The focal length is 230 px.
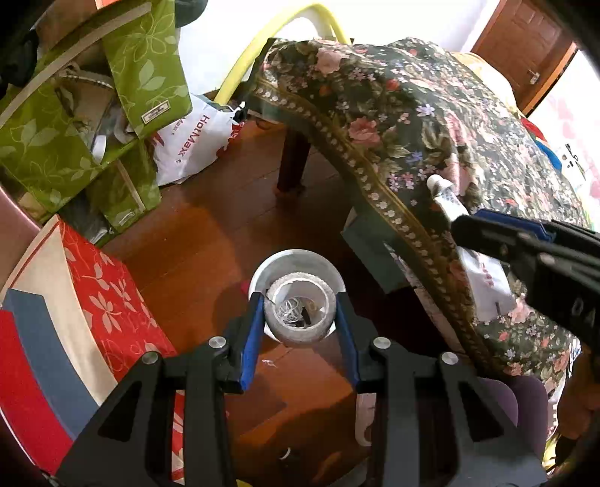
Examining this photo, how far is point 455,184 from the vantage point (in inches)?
9.89

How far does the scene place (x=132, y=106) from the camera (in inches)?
10.33

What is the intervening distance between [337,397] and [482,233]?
0.59 m

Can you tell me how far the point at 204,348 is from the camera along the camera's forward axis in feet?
0.24

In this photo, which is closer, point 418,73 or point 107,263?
point 418,73

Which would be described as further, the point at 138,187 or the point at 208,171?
the point at 208,171

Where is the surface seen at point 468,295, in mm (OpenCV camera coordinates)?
(253, 81, 272)

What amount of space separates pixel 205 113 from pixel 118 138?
31.9 centimetres

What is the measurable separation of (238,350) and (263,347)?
0.51m

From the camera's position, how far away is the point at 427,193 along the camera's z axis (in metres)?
0.29

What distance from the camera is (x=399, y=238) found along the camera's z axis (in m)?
0.33

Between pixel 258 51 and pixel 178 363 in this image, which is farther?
pixel 258 51

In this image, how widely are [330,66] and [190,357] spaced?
0.40 metres

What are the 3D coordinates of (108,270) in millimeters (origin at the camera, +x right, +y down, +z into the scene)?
(-419, 62, 368)

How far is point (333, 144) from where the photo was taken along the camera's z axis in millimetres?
356

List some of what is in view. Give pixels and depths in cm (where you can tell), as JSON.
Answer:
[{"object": "wooden floor", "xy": [210, 232], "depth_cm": 62.2}, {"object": "tube", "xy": [444, 197]}, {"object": "tape roll", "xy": [300, 313], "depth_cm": 10.5}, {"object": "white bin", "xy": [296, 268]}]

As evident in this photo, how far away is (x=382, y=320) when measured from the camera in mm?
615

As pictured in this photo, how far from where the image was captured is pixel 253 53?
668 millimetres
